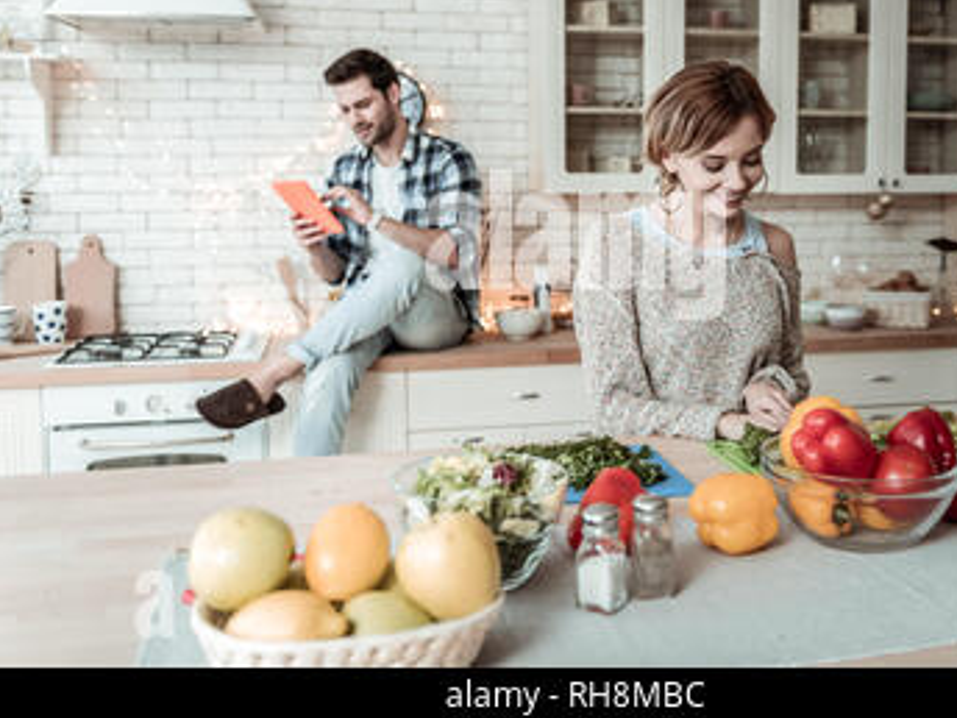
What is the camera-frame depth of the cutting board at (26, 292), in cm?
380.9
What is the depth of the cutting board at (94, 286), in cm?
385.7
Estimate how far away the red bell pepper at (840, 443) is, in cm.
138.0
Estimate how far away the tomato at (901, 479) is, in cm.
134.5
